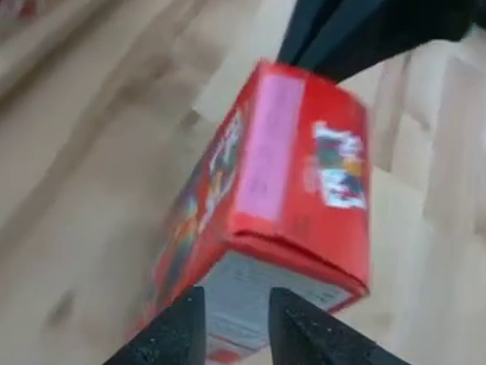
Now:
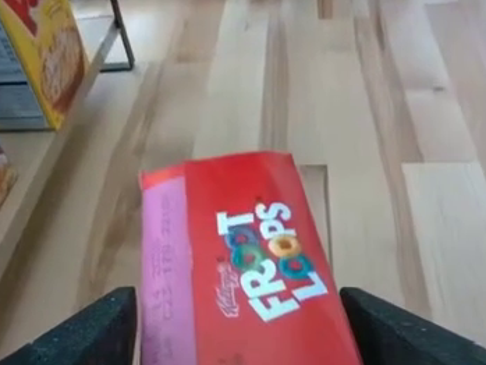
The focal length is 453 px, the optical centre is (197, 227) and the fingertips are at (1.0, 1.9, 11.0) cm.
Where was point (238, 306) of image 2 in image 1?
[314, 187]
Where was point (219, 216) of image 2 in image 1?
[318, 123]
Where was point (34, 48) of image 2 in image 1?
out of view
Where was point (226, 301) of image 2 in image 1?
[308, 180]
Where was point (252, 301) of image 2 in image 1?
[324, 189]
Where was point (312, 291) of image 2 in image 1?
[358, 203]
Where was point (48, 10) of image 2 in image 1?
out of view
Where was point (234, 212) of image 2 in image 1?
[330, 127]
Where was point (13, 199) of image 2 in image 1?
[64, 9]
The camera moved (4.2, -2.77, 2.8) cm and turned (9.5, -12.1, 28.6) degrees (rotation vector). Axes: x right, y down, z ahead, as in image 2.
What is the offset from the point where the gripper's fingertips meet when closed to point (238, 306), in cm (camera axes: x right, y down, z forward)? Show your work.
In image 1: (314, 187)
Lens distortion: small
Without the rotation = (314, 187) rotated by (-9.5, 12.1, -28.6) degrees = (400, 180)
Shift in x = 400 - 238 = 162 px
Pixels from centre = 400 - 197 = 203 px
Depth = (focal length · move right - pixels from centre · move ahead) / shift = (453 · 4.2 - 203 · 2.8) / 162 = (1902.6 - 568.4) / 162 = 1334.2 / 162 = 8.2 cm
Right of the camera = (x - centre x) · depth / focal length = (238 - 197) · 8.2 / 453 = 0.7 cm
Down from the camera = (y - centre y) · depth / focal length = (306 - 227) · 8.2 / 453 = 1.4 cm
From the fingertips = (right, down, depth) - fingertips = (0.7, 1.4, 8.2) - (1.0, 1.9, 11.0) = (-0.3, -0.5, -2.8) cm
Between the fingers? maybe
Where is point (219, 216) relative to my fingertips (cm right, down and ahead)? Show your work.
In image 1: (318, 123)
Lens distortion: small
Without the rotation = (318, 123) rotated by (-9.5, 12.1, -28.6) degrees = (367, 123)
Shift in x = 367 - 219 = 148 px
Pixels from centre = 367 - 197 = 170 px
Depth = (focal length · move right - pixels from centre · move ahead) / shift = (453 · 4.2 - 170 · 2.8) / 148 = (1902.6 - 476) / 148 = 1426.6 / 148 = 9.6 cm
Right of the camera = (x - centre x) · depth / focal length = (219 - 197) · 9.6 / 453 = 0.5 cm
Down from the camera = (y - centre y) · depth / focal length = (216 - 227) · 9.6 / 453 = -0.2 cm
From the fingertips = (right, down, depth) - fingertips = (0.5, -0.2, 9.6) - (1.0, 1.9, 11.0) = (-0.5, -2.1, -1.4) cm
Between the fingers? no
